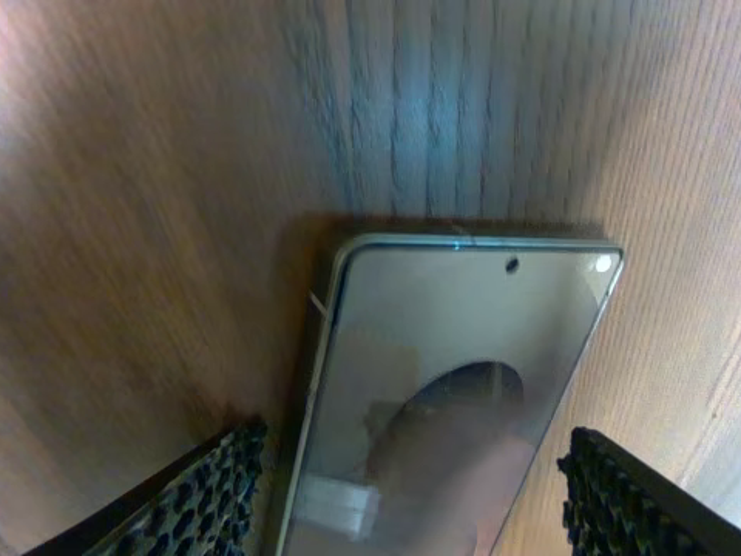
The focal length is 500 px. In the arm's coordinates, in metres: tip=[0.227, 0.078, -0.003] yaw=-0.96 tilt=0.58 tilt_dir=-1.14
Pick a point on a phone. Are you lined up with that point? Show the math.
Phone: pixel (456, 314)
Where the gripper would land: (368, 412)
Gap right in the picture ~ 0.020 m
Gap up in the picture ~ 0.019 m
Picture right, in the arm's axes = (cos(yaw), sin(yaw)) = (cos(-0.96), sin(-0.96)) = (0.574, -0.819)
Picture up, in the arm's axes = (-sin(yaw), cos(yaw)) = (0.819, 0.574)
Move = gap right * picture right + gap up * picture up = 0.020 * (0.574, -0.819) + 0.019 * (0.819, 0.574) = (0.027, -0.005) m
New position = tip + move = (0.227, 0.078) + (0.027, -0.005) = (0.254, 0.073) m
Length of the move = sqrt(0.027**2 + (-0.005)**2) = 0.027 m
Lined up (within 0.02 m)? 0.027 >= 0.02, so no
